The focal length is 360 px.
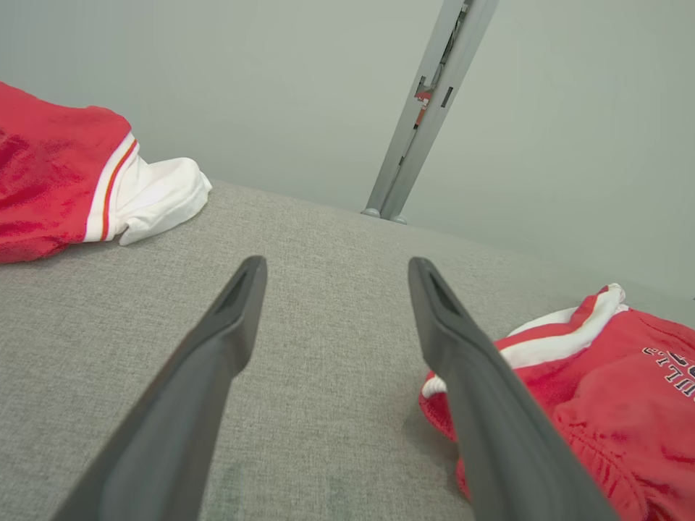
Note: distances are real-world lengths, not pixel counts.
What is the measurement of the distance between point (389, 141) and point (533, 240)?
0.419 metres

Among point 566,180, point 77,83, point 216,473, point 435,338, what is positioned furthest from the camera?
point 566,180

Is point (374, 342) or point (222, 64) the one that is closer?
point (374, 342)

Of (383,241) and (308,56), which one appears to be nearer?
(383,241)

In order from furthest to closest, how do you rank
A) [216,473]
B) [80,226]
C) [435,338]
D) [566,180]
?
[566,180], [80,226], [216,473], [435,338]

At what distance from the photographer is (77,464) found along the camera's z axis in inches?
5.51

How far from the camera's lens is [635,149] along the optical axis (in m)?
0.708

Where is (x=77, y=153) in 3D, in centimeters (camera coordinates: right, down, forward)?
(-20.5, -8.1, 25.0)

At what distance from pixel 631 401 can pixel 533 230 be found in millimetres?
627

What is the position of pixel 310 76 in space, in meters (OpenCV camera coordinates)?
(-0.060, -0.303, 0.566)

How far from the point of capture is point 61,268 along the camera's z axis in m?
0.211

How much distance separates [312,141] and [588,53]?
0.489 meters

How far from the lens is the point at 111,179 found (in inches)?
10.67

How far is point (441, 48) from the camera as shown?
56.6 centimetres

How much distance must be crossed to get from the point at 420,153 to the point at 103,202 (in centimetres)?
55.3

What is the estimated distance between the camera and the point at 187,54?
0.525 meters

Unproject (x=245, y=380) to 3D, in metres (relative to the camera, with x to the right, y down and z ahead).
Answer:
(-0.056, 0.066, 0.193)

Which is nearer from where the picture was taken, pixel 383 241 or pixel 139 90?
pixel 383 241

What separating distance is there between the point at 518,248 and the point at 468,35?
0.468 meters

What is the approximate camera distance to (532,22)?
557 millimetres

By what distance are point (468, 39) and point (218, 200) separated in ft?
1.614

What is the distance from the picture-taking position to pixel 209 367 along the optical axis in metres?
0.069

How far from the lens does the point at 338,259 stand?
0.309 meters
